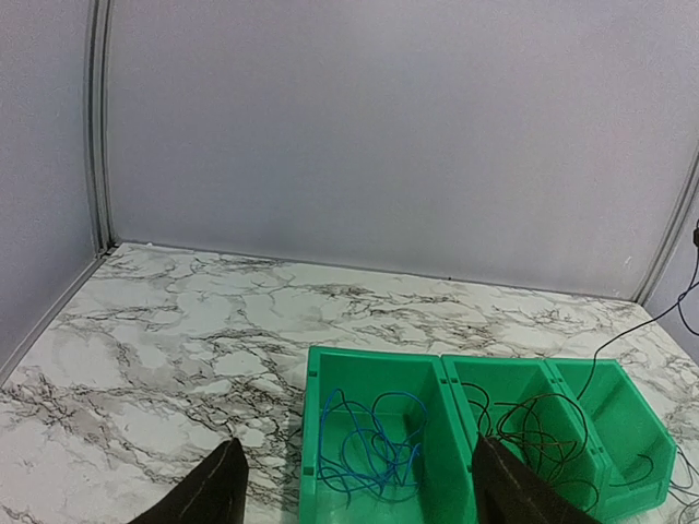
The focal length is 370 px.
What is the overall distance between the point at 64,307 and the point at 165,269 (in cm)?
16.9

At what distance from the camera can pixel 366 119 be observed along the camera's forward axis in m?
0.53

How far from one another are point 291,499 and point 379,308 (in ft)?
1.02

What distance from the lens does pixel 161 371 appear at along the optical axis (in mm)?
346

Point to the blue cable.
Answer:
(366, 442)

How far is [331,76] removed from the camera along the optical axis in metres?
0.49

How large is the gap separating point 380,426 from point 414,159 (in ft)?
1.33

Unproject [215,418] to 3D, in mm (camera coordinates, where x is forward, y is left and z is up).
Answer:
(313, 133, -142)

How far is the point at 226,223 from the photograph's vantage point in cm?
59.3

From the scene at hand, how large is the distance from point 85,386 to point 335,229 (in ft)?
1.45

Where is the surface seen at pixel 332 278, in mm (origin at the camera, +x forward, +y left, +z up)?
(574, 36, -15)

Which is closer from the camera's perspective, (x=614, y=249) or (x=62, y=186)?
(x=62, y=186)

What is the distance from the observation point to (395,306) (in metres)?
0.54

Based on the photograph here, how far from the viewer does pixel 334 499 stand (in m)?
0.26

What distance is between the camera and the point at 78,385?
296mm

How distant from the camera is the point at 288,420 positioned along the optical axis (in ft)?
1.08

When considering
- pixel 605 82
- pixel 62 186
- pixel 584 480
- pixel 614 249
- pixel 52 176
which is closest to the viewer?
pixel 584 480

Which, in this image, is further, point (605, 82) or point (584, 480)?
point (605, 82)
